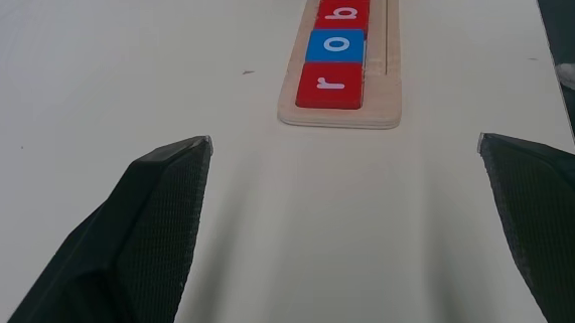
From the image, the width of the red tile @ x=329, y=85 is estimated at 3.1 cm.
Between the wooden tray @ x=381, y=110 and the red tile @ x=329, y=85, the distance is 2.8 cm.
